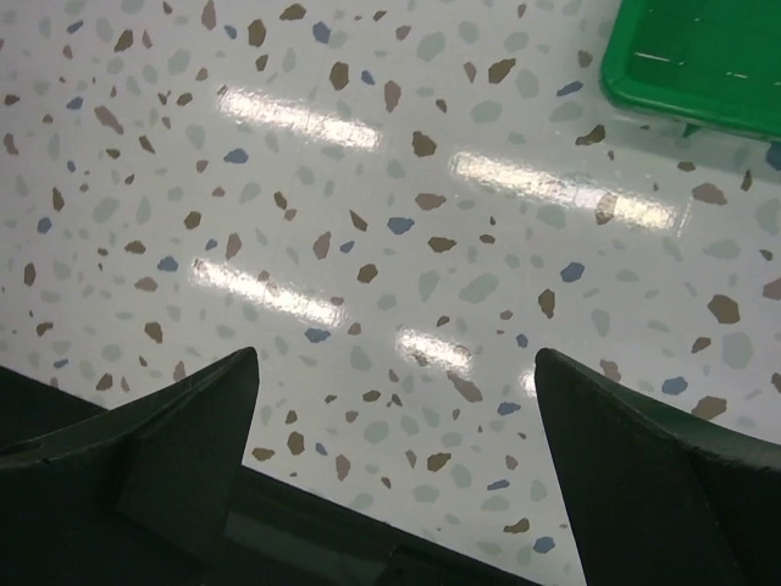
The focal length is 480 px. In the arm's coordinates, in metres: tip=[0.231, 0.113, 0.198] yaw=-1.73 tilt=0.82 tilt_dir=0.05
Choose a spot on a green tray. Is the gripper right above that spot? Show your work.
Green tray: at (698, 61)
Where the gripper would land: (458, 303)
Error right in the picture ≈ 0.146 m
Error up in the picture ≈ 0.150 m
Picture right, in the arm's axes = (cos(yaw), sin(yaw)) = (cos(-1.73), sin(-1.73)) = (-0.159, -0.987)
Picture up, in the arm's axes = (-sin(yaw), cos(yaw)) = (0.987, -0.159)
Move = error right * picture right + error up * picture up = 0.146 * (-0.159, -0.987) + 0.150 * (0.987, -0.159) = (0.125, -0.168) m
New position = tip + move = (0.231, 0.113) + (0.125, -0.168) = (0.356, -0.055) m
Distance to move = sqrt(0.125^2 + (-0.168)^2) = 0.209 m
Lined up (within 0.02 m)? 0.209 >= 0.02, so no
